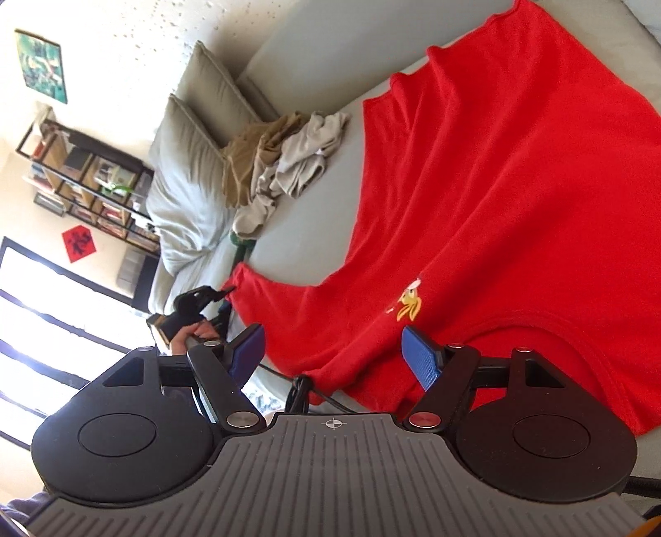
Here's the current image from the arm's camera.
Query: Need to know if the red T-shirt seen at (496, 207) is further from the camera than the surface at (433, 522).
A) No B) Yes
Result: B)
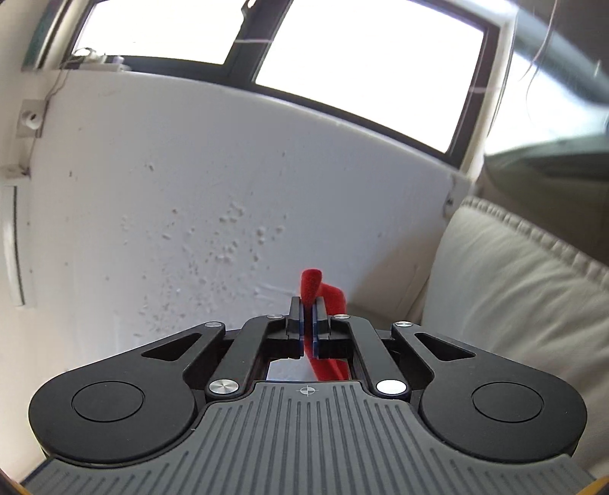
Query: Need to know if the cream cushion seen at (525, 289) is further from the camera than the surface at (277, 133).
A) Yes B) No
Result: B)
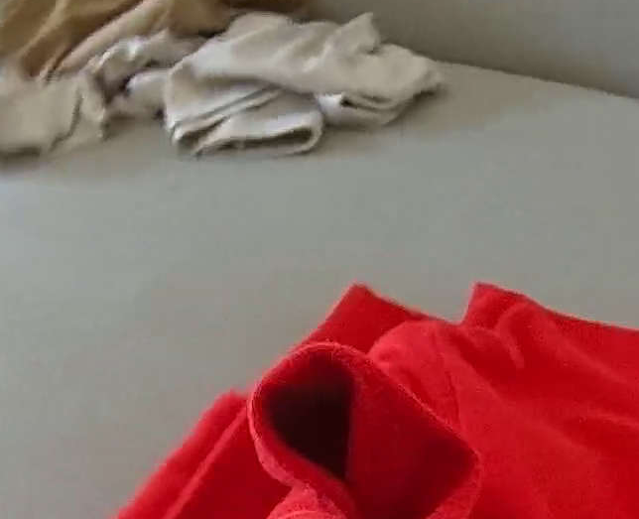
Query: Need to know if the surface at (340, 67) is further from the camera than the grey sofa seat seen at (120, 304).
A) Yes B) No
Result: A)
